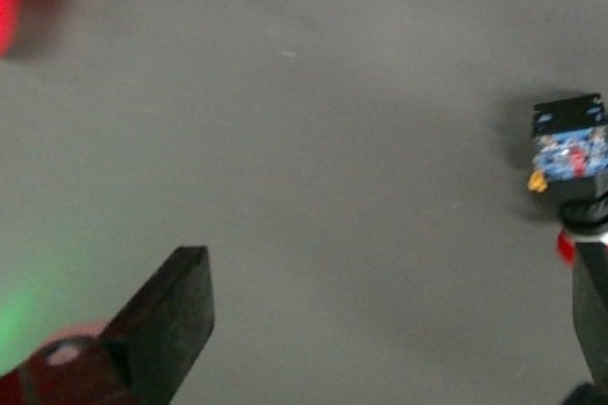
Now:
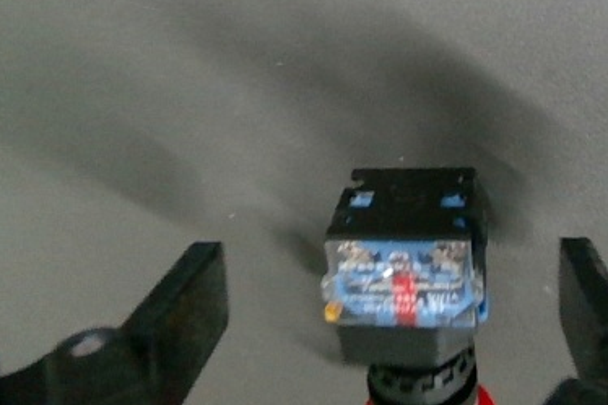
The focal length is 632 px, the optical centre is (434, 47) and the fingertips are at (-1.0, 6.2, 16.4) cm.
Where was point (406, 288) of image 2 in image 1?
[578, 156]
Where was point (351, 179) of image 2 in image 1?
[534, 110]
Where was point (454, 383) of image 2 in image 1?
out of view
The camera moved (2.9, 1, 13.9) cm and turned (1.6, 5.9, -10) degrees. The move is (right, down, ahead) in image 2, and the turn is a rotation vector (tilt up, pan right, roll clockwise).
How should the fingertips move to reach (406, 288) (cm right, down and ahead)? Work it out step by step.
Match in image 1: (578, 156)
Lens distortion: small
With the camera's turn undone = (578, 156) rotated by (-1.6, -5.9, 10) degrees = (490, 190)
Disparity in y = 190 - 288 = -98 px
Pixels from centre = 190 - 47 = 143 px
Depth = (focal length × move down - pixels from centre × move ahead) / disparity = (632 × 1 - 143 × 13.9) / (-98) = (632 - 1987.7) / (-98) = -1355.7 / (-98) = 13.8 cm
Right of the camera = (x - centre x) × depth / focal length = (406 - 434) × 13.8 / 632 = -0.6 cm
Down from the camera = (y - centre y) × depth / focal length = (288 - 47) × 13.8 / 632 = 5.3 cm
From the fingertips = (right, down, depth) - fingertips = (-0.6, 5.3, 13.8) - (-1.0, 6.2, 16.4) = (0.4, -0.9, -2.6) cm
Is that point where the fingertips would close? maybe
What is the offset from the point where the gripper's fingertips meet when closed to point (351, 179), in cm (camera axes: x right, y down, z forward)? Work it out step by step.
Match in image 1: (534, 110)
Lens distortion: small
With the camera's turn undone = (534, 110) rotated by (-1.6, -5.9, 10) degrees = (455, 138)
Disparity in x = 455 - 351 = 104 px
Pixels from centre = 455 - 434 = 21 px
Depth = (focal length × move right - pixels from centre × move ahead) / disparity = (632 × 2.9 - 21 × 13.9) / 104 = (1832.8 - 291.9) / 104 = 1540.9 / 104 = 14.8 cm
Right of the camera = (x - centre x) × depth / focal length = (351 - 434) × 14.8 / 632 = -1.9 cm
Down from the camera = (y - centre y) × depth / focal length = (179 - 47) × 14.8 / 632 = 3.1 cm
From the fingertips = (right, down, depth) - fingertips = (-1.9, 3.1, 14.8) - (-1.0, 6.2, 16.4) = (-0.9, -3.1, -1.6) cm
Is that point where the fingertips would close? no
